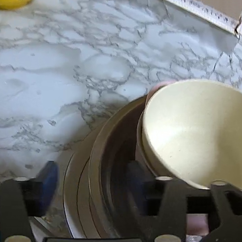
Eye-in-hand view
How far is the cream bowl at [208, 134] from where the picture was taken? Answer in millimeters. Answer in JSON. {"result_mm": 212}
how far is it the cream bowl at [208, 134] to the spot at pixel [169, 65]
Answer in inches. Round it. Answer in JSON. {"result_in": 9}
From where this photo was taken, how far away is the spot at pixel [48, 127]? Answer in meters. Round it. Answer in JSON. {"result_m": 0.29}
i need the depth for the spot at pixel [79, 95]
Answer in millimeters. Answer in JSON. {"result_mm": 331}
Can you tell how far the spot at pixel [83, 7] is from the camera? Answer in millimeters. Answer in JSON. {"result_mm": 484}
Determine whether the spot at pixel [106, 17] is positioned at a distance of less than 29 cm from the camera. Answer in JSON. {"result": false}
